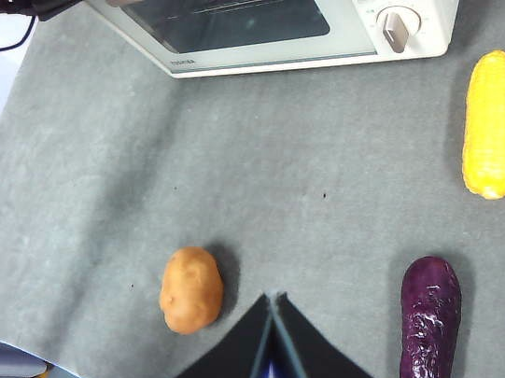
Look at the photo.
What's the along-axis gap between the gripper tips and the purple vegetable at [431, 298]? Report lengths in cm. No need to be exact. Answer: 16 centimetres
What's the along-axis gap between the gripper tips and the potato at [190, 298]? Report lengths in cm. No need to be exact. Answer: 25 centimetres
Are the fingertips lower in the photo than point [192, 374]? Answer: No
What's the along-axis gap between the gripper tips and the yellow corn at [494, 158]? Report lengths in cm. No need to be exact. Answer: 21 centimetres
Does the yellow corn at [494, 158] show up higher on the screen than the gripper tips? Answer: Yes
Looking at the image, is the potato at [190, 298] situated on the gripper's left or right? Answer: Left
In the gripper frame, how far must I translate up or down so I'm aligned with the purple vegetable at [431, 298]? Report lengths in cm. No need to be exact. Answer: 10 centimetres down
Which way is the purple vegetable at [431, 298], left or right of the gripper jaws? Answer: Right
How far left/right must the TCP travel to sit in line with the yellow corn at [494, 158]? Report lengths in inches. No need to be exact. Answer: 7 inches to the right
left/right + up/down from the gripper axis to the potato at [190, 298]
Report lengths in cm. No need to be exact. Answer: 8 centimetres to the left / 15 centimetres down
